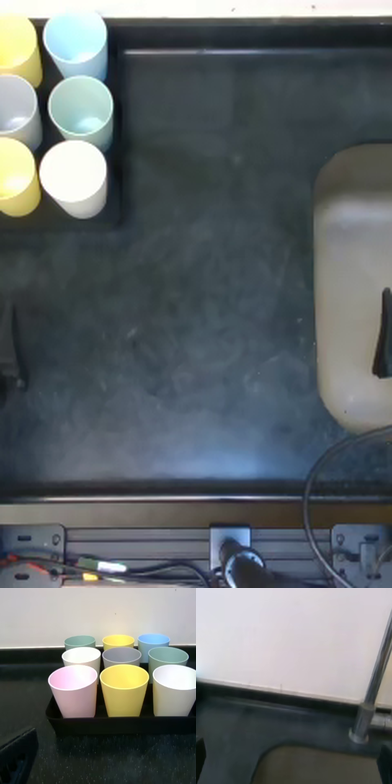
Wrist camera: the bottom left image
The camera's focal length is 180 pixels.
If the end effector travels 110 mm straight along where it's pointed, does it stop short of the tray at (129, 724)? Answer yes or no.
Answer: yes
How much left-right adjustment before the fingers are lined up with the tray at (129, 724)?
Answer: right by 18 mm
